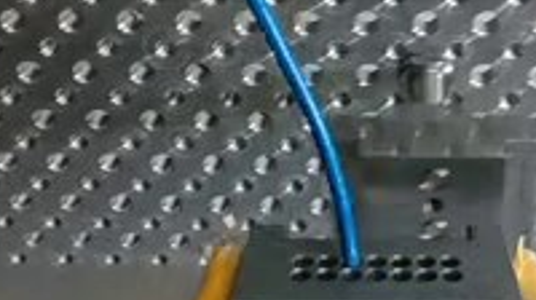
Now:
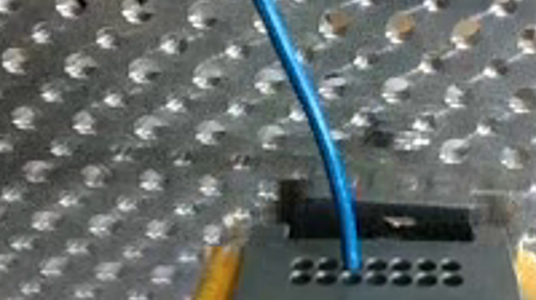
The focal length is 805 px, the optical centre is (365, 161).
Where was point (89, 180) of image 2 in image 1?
[148, 124]
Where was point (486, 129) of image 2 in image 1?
[512, 54]
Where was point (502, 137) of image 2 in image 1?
[527, 60]
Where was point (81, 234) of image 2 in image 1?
[145, 173]
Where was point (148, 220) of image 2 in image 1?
[205, 157]
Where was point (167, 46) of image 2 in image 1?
out of view
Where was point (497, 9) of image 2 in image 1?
out of view
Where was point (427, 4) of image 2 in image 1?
out of view
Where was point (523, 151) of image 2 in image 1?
out of view
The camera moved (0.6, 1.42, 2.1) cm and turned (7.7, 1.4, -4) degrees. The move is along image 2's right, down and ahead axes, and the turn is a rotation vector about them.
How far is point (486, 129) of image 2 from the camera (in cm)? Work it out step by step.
In image 1: (512, 54)
Lens distortion: small
Without the rotation = (512, 54) rotated by (-7.7, -1.4, 4) degrees = (494, 173)
Parallax in y = 173 - 129 = 44 px
Pixels from centre = 173 - 161 = 12 px
Depth = (focal length * move down - pixels from centre * move ahead) / parallax = (805 * 1.42 - 12 * 2.1) / 44 = (1143.1 - 25.2) / 44 = 1117.9 / 44 = 25.4 cm
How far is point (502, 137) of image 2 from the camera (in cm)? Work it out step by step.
In image 1: (527, 60)
Lens distortion: small
Without the rotation = (527, 60) rotated by (-7.7, -1.4, 4) degrees = (508, 180)
Parallax in y = 180 - 137 = 43 px
Pixels from centre = 180 - 161 = 19 px
Depth = (focal length * move down - pixels from centre * move ahead) / parallax = (805 * 1.42 - 19 * 2.1) / 43 = (1143.1 - 39.9) / 43 = 1103.2 / 43 = 25.7 cm
